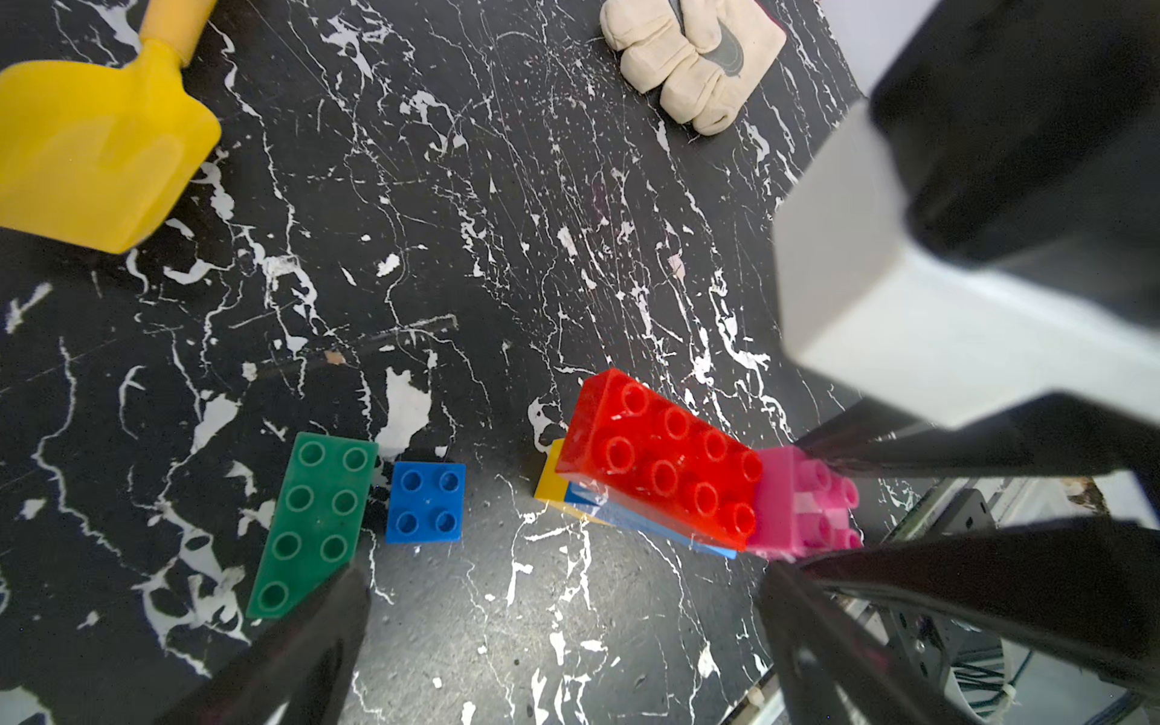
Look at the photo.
> Can you measure the blue brick at (425,515) to the shovel at (106,137)?
About 20.2 centimeters.
> narrower than 2 centimeters, the blue brick at (425,515)? Answer yes or no.
No.
